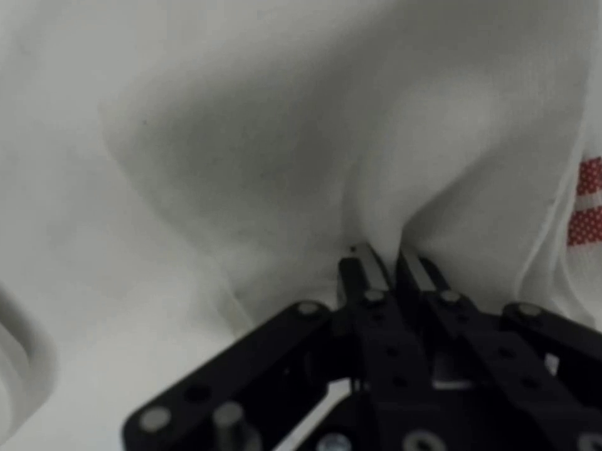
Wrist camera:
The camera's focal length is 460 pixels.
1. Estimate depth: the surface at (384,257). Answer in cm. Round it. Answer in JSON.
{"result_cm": 16}
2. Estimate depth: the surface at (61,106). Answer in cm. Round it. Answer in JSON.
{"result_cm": 19}
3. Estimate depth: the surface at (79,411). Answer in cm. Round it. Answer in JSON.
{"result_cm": 24}
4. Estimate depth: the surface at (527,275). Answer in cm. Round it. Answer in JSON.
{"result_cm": 16}
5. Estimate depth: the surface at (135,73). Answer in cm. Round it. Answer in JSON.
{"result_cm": 18}
